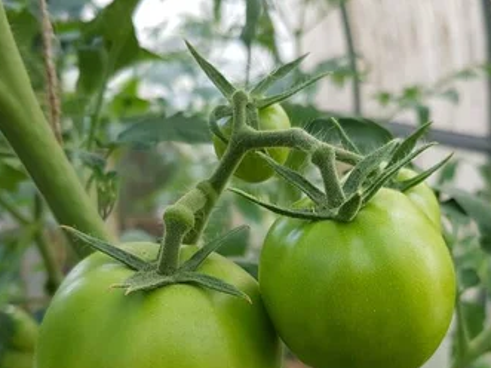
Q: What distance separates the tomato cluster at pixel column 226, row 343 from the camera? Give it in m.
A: approx. 0.328 m
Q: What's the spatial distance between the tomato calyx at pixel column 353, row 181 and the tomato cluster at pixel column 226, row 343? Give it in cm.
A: approx. 6.0 cm
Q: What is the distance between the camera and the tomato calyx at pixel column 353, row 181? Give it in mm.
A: approx. 333 mm
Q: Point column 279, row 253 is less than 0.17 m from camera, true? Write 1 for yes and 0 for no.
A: 0
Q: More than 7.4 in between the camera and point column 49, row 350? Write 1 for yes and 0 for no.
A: 1
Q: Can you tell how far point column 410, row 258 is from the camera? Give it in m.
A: approx. 0.326 m
